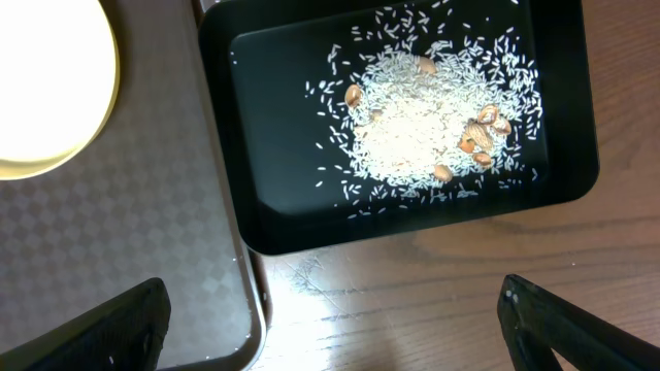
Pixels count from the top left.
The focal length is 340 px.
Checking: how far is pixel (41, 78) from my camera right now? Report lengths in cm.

27.5 cm

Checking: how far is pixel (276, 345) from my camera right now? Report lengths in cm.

30.1 cm

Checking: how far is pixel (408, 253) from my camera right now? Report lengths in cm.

29.2 cm

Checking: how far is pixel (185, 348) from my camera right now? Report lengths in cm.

29.9 cm

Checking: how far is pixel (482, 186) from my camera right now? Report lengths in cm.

28.4 cm

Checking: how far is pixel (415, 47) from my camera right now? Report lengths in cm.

27.2 cm

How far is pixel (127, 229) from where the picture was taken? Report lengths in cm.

28.8 cm

